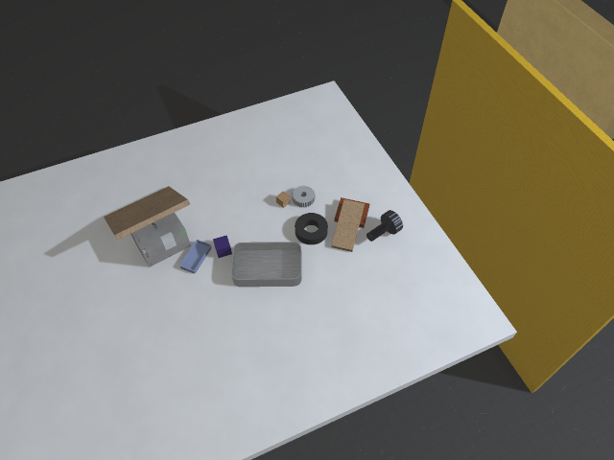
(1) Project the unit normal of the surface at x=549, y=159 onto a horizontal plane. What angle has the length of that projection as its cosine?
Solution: Approx. 0°.
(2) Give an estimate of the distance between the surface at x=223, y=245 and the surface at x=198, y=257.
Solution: Approx. 6 cm.
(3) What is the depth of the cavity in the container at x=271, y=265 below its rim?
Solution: Approx. 3 cm.
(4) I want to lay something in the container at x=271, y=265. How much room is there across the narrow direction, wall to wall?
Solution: Approx. 8 cm.
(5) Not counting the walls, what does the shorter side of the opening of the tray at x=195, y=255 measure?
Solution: Approx. 3 cm.
